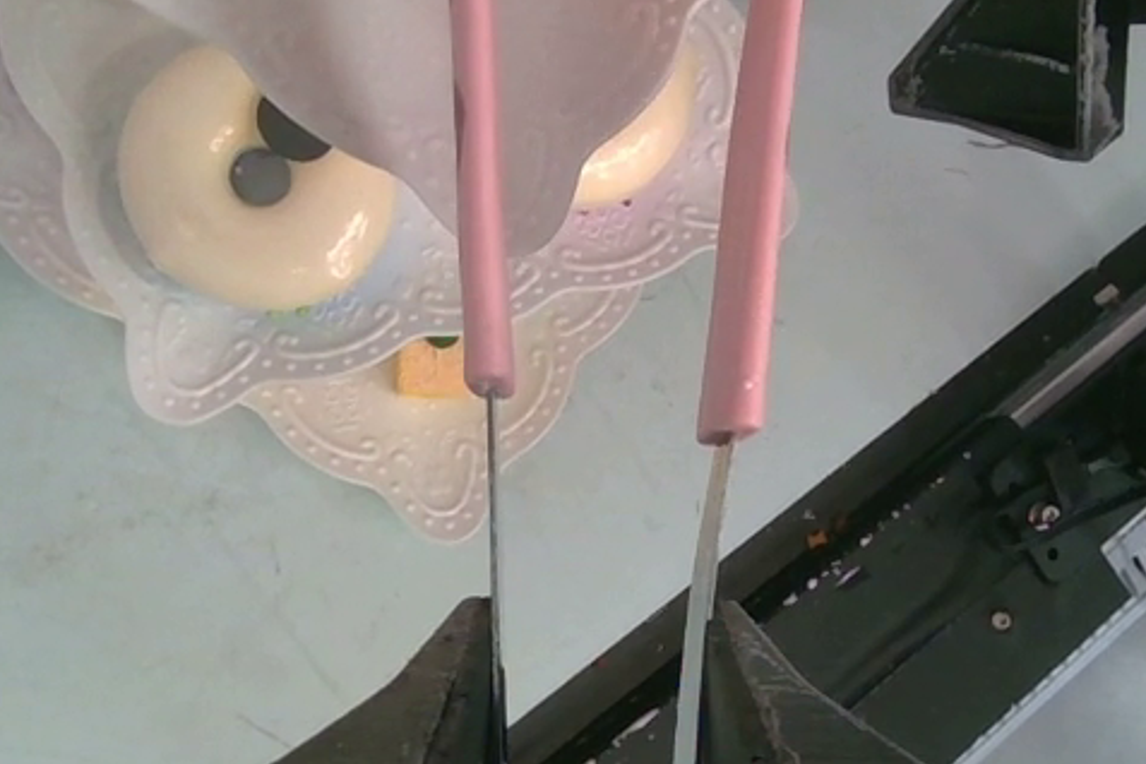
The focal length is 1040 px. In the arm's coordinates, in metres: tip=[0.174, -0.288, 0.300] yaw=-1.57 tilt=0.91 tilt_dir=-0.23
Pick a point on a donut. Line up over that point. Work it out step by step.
Donut: pixel (176, 183)
Going straight down, the gripper lands at: (421, 536)
Gap right in the image ≈ -0.075 m
Gap up in the image ≈ 0.095 m
Image right, in the arm's axes = (cos(yaw), sin(yaw)) = (cos(-1.57), sin(-1.57)) = (0.001, -1.000)
Image up, in the arm's axes = (-sin(yaw), cos(yaw)) = (1.000, 0.001)
Move = gap right × image right + gap up × image up = -0.075 × (0.001, -1.000) + 0.095 × (1.000, 0.001) = (0.095, 0.075) m
Target = tip + move = (0.174, -0.288) + (0.095, 0.075) = (0.269, -0.213) m
Length of the move = √(0.095² + 0.075²) = 0.121 m
Lined up before the move (within 0.02 m)? 0.121 ≥ 0.02, so no
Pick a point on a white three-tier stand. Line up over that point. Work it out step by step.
White three-tier stand: pixel (320, 412)
Going straight down, the gripper lands at: (421, 536)
Gap right in the image ≈ -0.039 m
Gap up in the image ≈ 0.049 m
Image right, in the arm's axes = (cos(yaw), sin(yaw)) = (cos(-1.57), sin(-1.57)) = (0.001, -1.000)
Image up, in the arm's axes = (-sin(yaw), cos(yaw)) = (1.000, 0.001)
Move = gap right × image right + gap up × image up = -0.039 × (0.001, -1.000) + 0.049 × (1.000, 0.001) = (0.049, 0.039) m
Target = tip + move = (0.174, -0.288) + (0.049, 0.039) = (0.223, -0.249) m
Length of the move = √(0.049² + 0.039²) = 0.063 m
Lined up before the move (within 0.02 m)? 0.063 ≥ 0.02, so no
